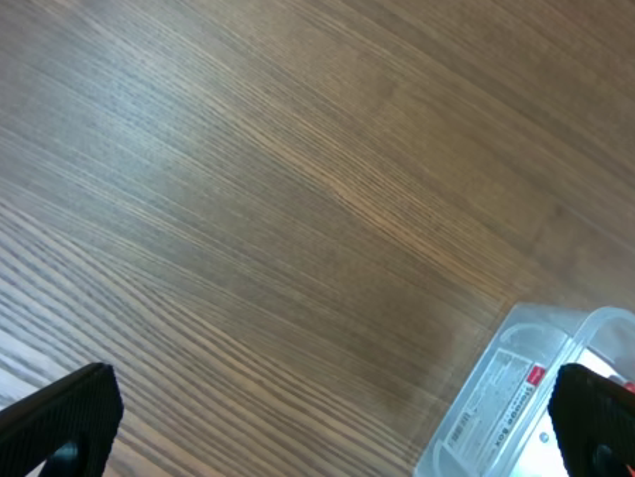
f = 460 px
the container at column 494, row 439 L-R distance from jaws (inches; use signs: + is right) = 4
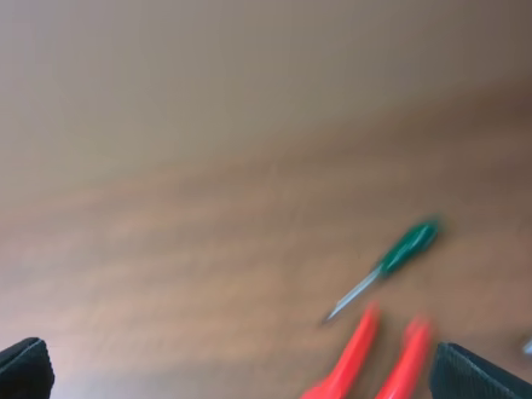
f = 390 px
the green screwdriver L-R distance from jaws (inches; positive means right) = 6
